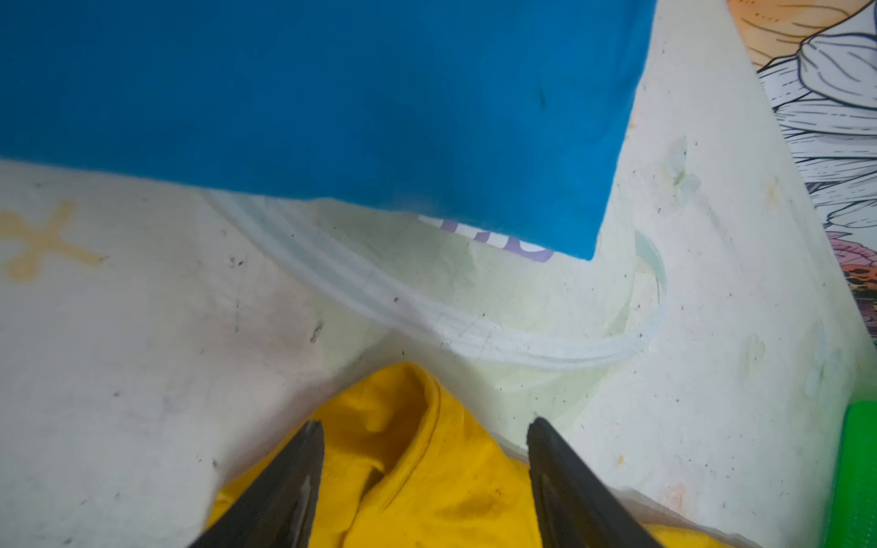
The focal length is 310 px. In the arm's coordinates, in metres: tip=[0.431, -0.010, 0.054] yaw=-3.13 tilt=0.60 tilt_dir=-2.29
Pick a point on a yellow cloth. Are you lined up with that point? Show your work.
Yellow cloth: at (421, 484)
Going straight down, the gripper lands at: (397, 404)
Offset right in the image ≈ 0.006 m
Offset up in the image ≈ -0.023 m
Image right, in the arm's axes = (cos(yaw), sin(yaw)) = (cos(-3.13), sin(-3.13)) = (-1.000, -0.012)
Image up, in the arm's axes = (-sin(yaw), cos(yaw)) = (0.012, -1.000)
Move = offset right * image right + offset up * image up = 0.006 * (-1.000, -0.012) + (-0.023) * (0.012, -1.000) = (-0.006, 0.023) m
New position = tip + move = (0.431, -0.010) + (-0.006, 0.023) = (0.425, 0.013) m
Distance to move = sqrt((-0.006)^2 + 0.023^2) = 0.024 m
Lined up (within 0.02 m)? 0.024 >= 0.02, so no
